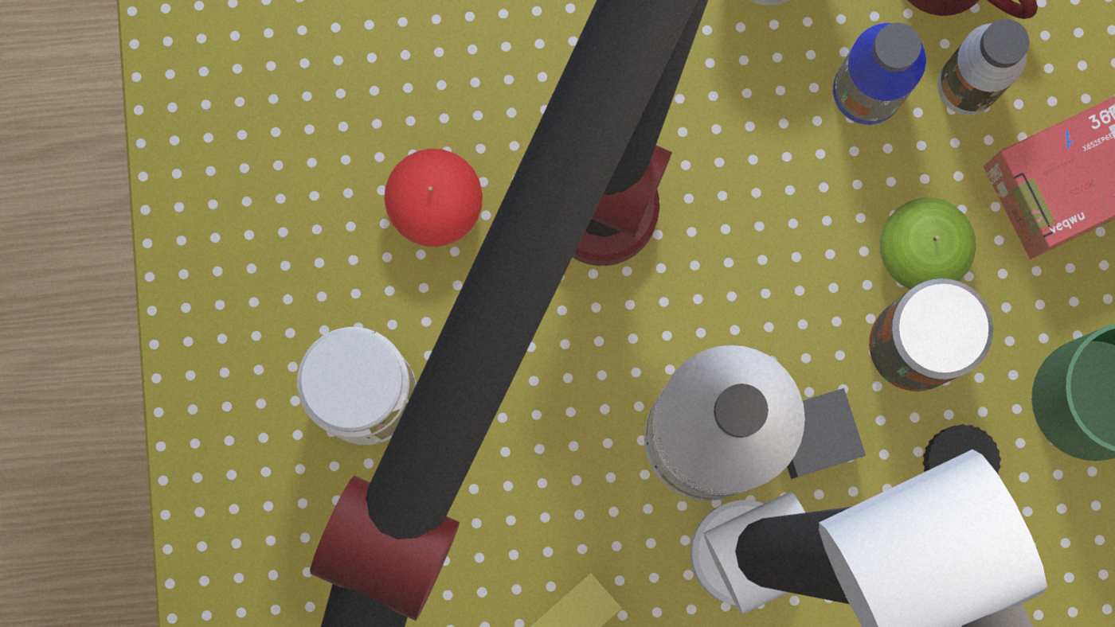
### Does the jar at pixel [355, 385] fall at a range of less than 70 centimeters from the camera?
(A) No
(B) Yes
A

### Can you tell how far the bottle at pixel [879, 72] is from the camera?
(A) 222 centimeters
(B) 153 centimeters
B

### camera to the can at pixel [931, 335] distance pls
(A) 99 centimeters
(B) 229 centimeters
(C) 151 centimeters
C

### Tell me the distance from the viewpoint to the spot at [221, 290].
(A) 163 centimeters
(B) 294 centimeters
A

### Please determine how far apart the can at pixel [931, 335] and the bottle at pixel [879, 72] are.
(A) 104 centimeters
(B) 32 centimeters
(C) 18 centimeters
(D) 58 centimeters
C

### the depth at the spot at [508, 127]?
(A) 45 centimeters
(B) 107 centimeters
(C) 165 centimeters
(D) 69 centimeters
C

